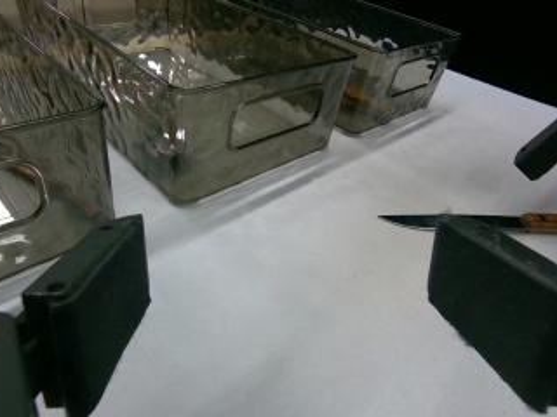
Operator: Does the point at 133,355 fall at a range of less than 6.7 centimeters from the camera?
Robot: No.
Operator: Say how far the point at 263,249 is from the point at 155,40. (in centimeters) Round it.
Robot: 33
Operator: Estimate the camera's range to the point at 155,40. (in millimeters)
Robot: 427
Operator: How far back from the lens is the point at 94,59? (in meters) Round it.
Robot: 0.24
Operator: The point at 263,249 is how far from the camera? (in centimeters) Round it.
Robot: 22
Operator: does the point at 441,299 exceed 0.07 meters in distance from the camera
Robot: Yes.
